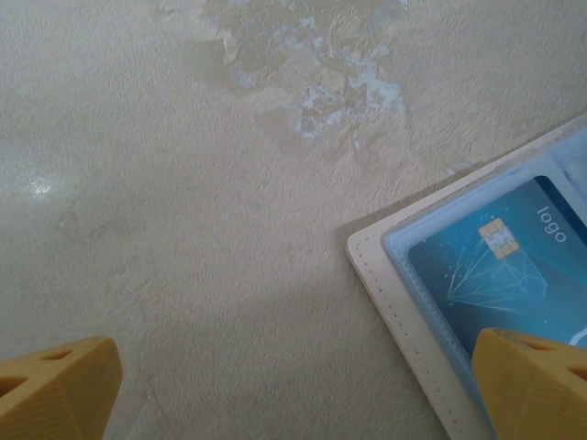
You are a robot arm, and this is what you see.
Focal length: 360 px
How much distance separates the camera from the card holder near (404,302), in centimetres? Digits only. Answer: 11.3
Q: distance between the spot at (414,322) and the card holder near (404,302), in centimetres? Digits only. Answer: 0.7
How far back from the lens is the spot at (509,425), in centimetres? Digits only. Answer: 8.0
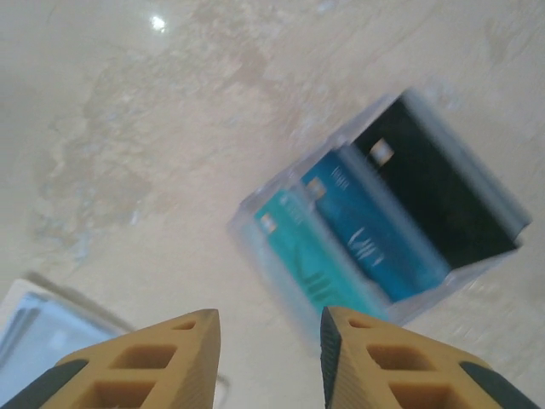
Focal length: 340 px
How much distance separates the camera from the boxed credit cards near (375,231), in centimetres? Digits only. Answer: 17.6
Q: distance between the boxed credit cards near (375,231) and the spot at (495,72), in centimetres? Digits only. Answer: 17.4
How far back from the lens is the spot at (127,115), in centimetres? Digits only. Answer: 25.1
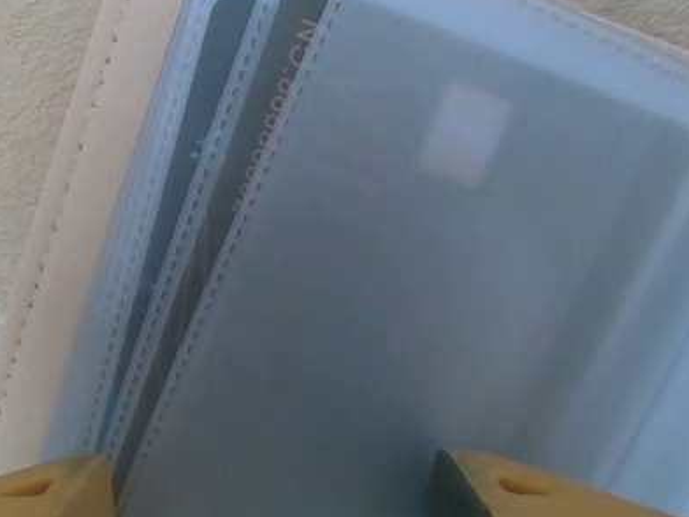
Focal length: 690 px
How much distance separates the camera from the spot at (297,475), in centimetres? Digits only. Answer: 10.0
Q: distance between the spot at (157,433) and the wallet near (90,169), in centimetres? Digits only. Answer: 3.9
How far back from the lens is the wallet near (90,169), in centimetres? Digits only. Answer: 9.6
